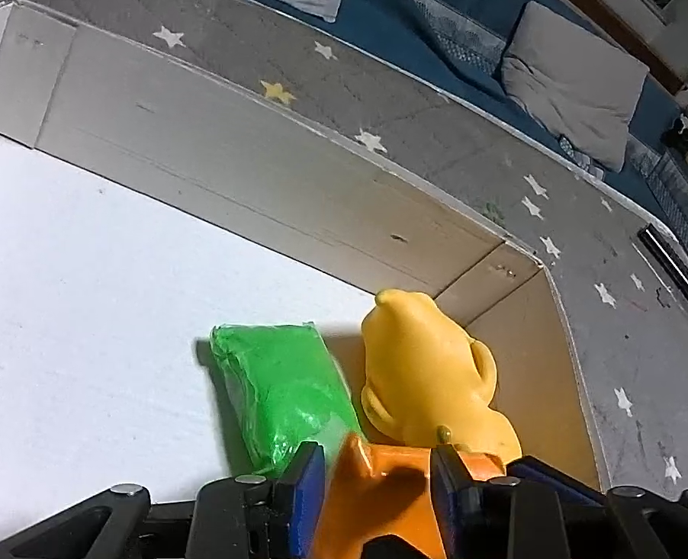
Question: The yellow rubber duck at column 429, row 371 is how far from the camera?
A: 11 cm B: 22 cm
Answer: B: 22 cm

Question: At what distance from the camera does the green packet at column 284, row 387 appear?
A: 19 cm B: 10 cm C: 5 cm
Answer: A: 19 cm

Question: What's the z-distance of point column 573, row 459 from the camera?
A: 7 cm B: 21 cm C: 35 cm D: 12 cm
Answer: B: 21 cm

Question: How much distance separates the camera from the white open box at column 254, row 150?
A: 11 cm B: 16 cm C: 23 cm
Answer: C: 23 cm

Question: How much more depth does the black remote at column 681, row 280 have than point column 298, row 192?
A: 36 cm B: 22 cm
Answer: A: 36 cm

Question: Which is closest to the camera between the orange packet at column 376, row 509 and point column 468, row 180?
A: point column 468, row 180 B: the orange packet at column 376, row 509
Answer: B: the orange packet at column 376, row 509

